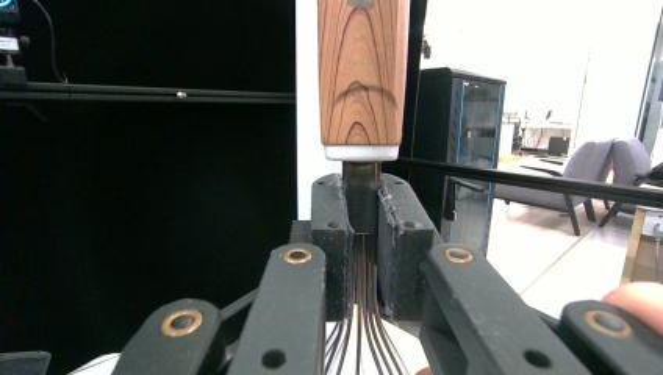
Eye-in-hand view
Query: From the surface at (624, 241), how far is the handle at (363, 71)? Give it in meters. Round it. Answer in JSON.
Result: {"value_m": 3.4}
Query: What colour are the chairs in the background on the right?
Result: Greyish purple
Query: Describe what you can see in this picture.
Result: Dark gripper jaws hold a utensil with a wood-grain handle and thin metal wires, with black panels on the left and a bright room with a glass-fronted cabinet and grey chairs on the right.
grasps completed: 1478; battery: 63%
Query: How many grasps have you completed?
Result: I have completed 1478 grasps.
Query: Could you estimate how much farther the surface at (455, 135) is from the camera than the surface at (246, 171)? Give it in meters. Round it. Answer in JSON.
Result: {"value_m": 0.2}
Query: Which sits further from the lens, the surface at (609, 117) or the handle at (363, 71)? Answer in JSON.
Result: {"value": "surface at (609, 117)"}
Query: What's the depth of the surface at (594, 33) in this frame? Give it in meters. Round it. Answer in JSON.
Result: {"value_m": 3.8}
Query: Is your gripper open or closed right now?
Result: It is closed around the item between its jaws.
